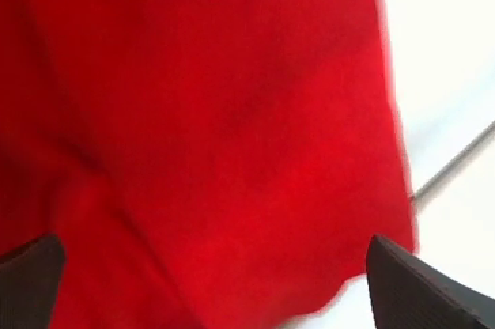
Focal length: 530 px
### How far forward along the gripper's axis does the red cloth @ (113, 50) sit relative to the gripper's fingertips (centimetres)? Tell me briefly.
Something like 4.7 centimeters.

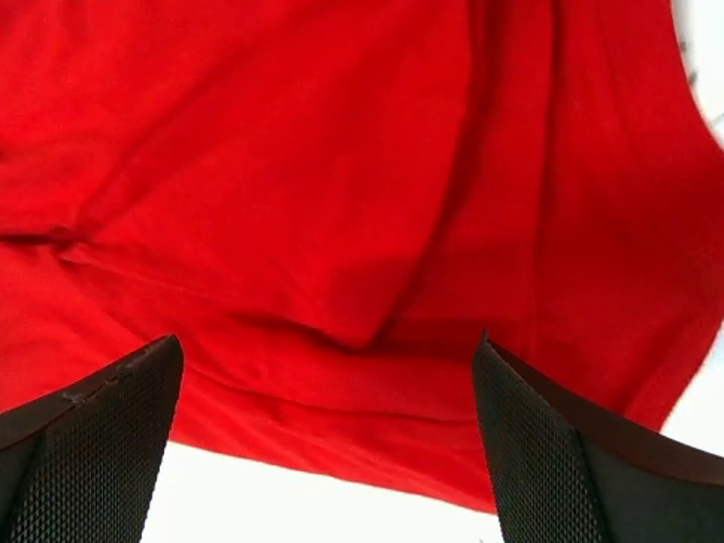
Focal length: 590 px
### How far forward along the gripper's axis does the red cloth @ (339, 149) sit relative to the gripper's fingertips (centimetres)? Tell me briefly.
Something like 8.1 centimeters.

